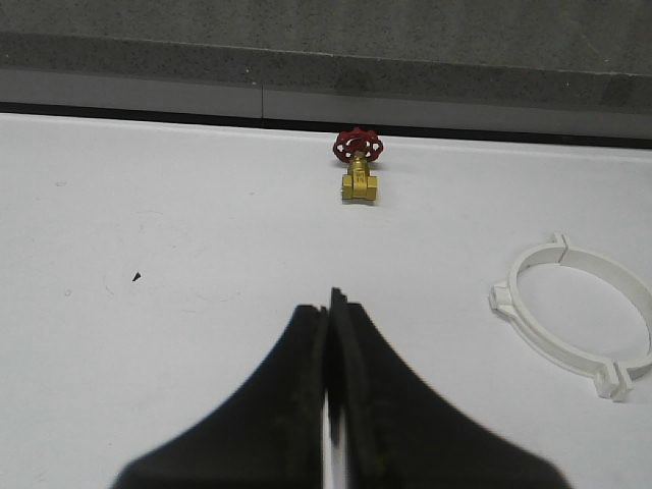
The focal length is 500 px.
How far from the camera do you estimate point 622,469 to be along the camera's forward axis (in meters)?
0.323

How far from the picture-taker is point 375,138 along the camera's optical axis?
50.8 cm

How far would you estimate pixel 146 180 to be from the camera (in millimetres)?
498

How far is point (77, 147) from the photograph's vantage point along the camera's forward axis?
52.9cm

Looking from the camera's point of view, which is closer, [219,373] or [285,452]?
[285,452]

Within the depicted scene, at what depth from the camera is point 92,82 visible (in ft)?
1.779

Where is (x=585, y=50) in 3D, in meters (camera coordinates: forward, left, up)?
(0.556, -0.285, 0.189)

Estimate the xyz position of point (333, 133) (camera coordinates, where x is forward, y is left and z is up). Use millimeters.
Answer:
(582, -8, 102)

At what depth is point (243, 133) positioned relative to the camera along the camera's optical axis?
1.867ft

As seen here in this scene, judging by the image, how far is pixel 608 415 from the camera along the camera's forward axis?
35.1 centimetres

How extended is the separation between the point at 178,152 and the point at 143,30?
12.9cm

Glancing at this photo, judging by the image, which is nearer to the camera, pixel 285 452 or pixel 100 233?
pixel 285 452

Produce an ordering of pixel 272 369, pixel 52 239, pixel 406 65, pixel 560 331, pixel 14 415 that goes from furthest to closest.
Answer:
pixel 406 65 → pixel 52 239 → pixel 560 331 → pixel 14 415 → pixel 272 369

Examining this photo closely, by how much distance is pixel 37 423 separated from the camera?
321mm

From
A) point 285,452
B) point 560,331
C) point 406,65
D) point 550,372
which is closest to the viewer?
point 285,452

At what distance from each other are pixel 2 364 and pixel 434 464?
0.379m

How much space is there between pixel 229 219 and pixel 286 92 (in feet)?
0.554

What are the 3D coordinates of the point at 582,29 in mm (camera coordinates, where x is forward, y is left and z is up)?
(600, -304, 230)

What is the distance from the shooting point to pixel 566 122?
0.575 m

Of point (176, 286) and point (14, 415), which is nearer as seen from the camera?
point (14, 415)

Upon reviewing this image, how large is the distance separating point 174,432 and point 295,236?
194 millimetres

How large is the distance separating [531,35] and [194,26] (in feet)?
1.240

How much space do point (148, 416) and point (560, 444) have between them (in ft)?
0.893
